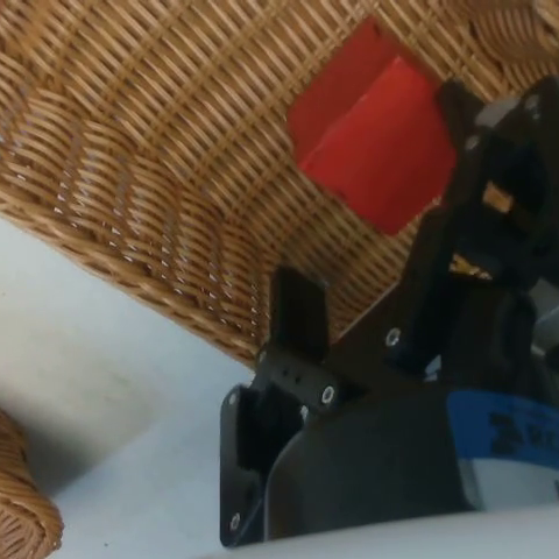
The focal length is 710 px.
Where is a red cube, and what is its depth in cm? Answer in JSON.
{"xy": [374, 142], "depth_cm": 24.2}
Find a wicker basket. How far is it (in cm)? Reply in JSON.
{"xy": [124, 186], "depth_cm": 28.7}
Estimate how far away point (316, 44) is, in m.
0.282
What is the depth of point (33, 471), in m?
0.452
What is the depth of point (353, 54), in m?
0.261
